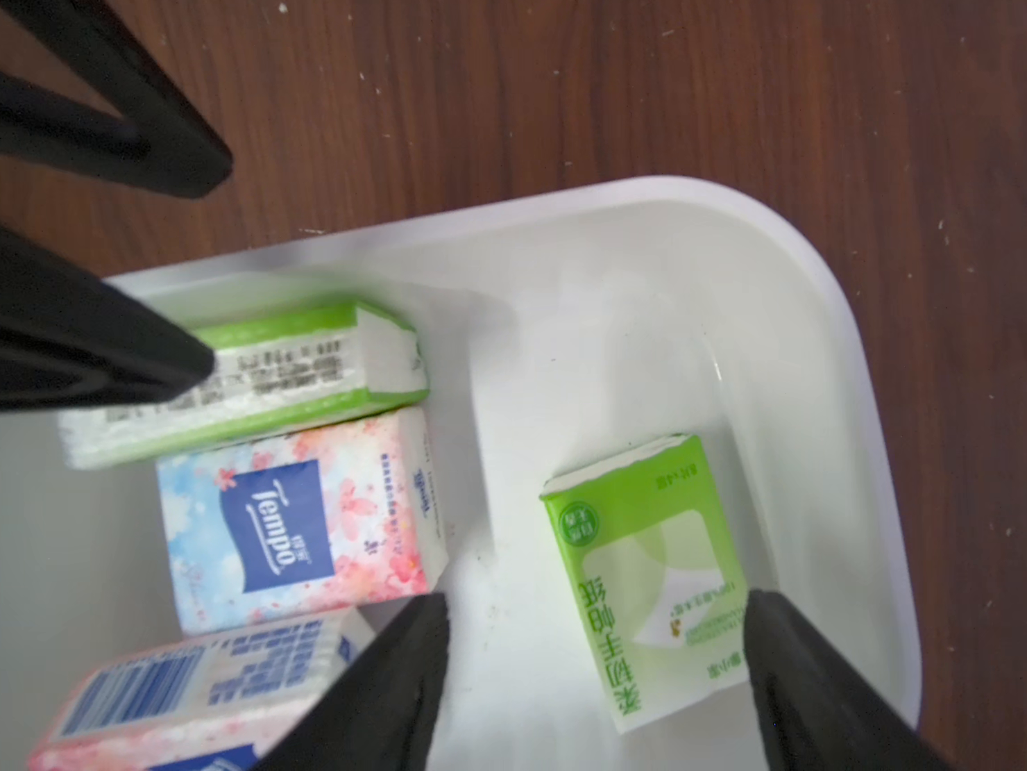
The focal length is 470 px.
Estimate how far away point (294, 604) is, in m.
0.139
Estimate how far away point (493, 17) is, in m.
0.185
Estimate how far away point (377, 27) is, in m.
0.181
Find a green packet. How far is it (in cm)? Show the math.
Pixel: (637, 517)
Opposite edges: (577, 606), (736, 555)
Size in pixels = √((736 − 577)² + (606 − 555)²) = 167 px
Physical size ≈ 5.2 cm
Depth = focal length × physical size ÷ size in pixels = 470 × 5.2 ÷ 167 = 14.6 cm
